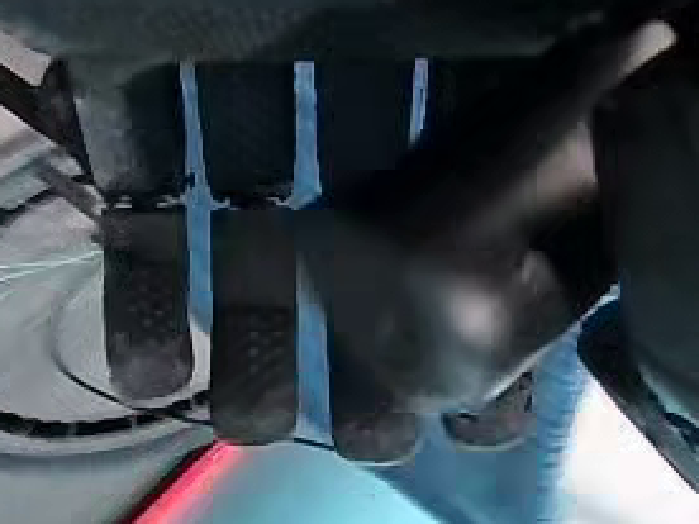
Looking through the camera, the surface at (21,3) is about 65 mm away.
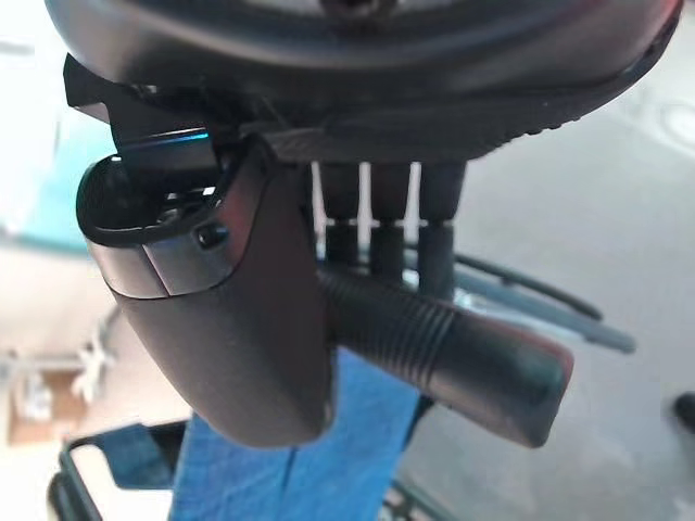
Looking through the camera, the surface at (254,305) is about 65 mm away.
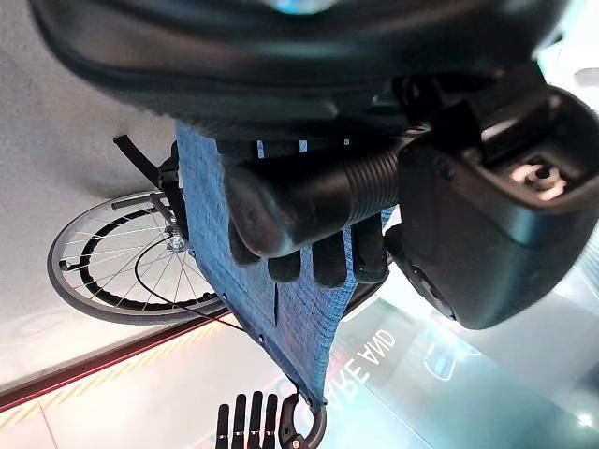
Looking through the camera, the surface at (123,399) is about 1106 mm away.
